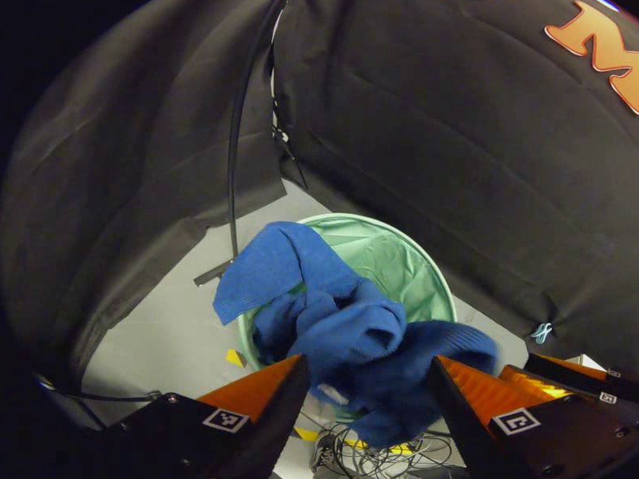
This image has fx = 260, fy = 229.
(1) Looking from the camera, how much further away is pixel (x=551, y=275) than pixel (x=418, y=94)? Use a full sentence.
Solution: How much farther pixel (x=551, y=275) is than pixel (x=418, y=94) from the camera: 10.0 cm.
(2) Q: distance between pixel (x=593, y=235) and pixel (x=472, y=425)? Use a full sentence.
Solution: Pixel (x=472, y=425) lies at a distance from pixel (x=593, y=235) of about 83.5 cm.
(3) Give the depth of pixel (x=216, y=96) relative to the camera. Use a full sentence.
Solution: From the look of it, pixel (x=216, y=96) is 57.1 cm from the camera.
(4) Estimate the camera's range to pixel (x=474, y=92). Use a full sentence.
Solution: In this image, the depth of pixel (x=474, y=92) is roughly 42.9 cm.
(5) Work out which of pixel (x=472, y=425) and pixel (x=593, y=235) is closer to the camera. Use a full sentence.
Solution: Out of pixel (x=472, y=425) and pixel (x=593, y=235), closest to the camera is pixel (x=472, y=425).
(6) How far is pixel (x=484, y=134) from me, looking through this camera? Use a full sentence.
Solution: From where the picture was taken, pixel (x=484, y=134) is about 49.6 cm away.
